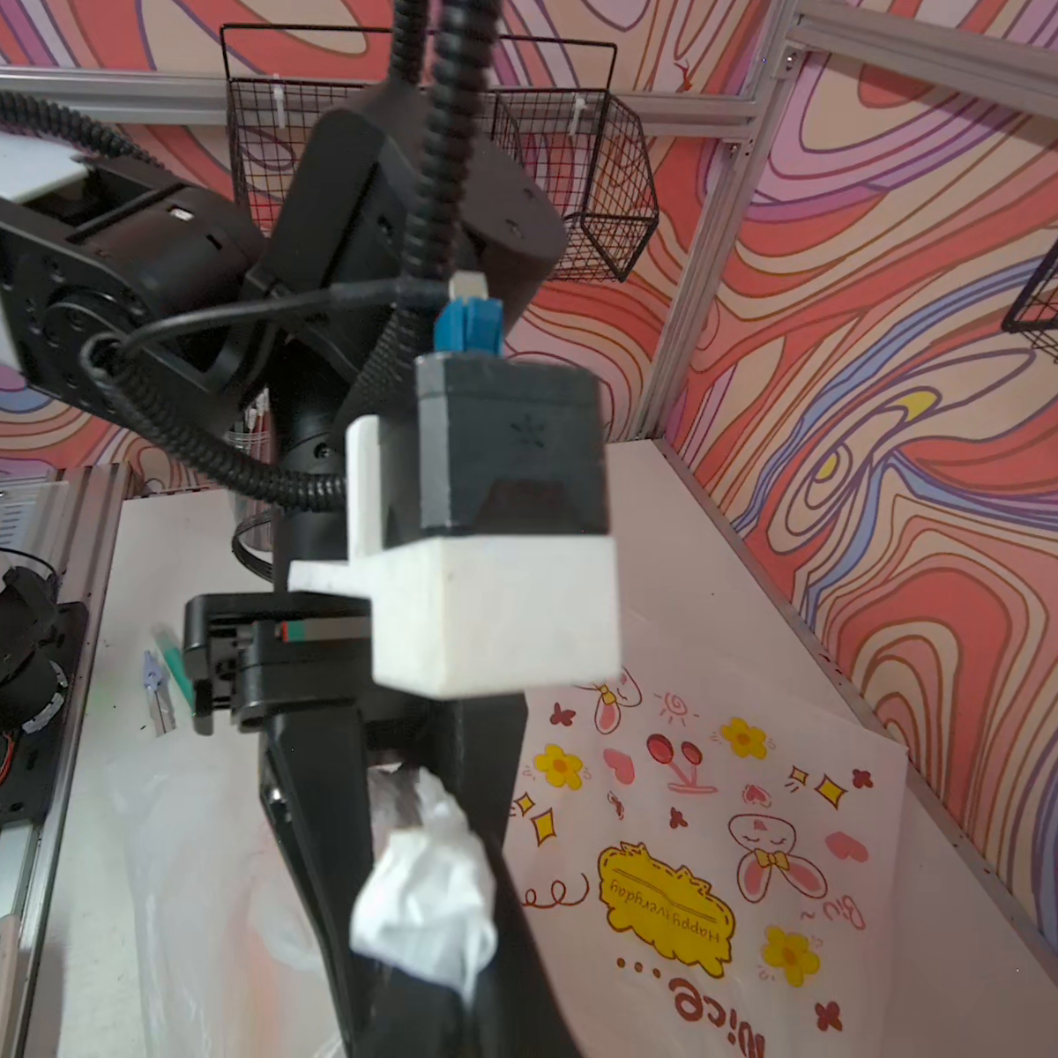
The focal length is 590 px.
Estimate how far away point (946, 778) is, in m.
0.550
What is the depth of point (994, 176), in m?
0.470
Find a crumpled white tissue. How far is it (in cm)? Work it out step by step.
Position in the image: (422, 899)
Opposite edges: (370, 874), (495, 888)
Size in the image = sqrt((495 - 370)^2 + (888 - 874)^2) = 126 px
True size: about 1.7 cm
Depth = focal length * true size / size in the image = 590 * 1.7 / 126 = 8.0 cm
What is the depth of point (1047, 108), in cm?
40.4
